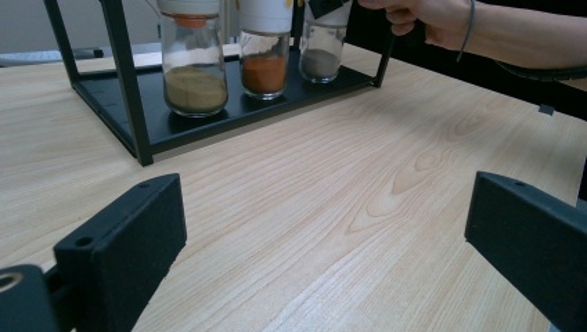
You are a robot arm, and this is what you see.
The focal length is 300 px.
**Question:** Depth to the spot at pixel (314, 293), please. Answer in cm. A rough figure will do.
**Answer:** 18 cm, roughly.

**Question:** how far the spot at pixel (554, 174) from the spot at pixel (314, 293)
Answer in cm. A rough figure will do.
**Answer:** The distance is about 33 cm.

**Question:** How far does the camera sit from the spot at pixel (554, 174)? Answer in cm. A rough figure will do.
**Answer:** It's about 34 cm away.

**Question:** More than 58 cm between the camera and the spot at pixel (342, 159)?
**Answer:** no

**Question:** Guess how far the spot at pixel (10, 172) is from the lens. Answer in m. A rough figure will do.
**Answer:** That's 0.23 m.

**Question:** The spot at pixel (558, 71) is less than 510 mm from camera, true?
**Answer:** yes

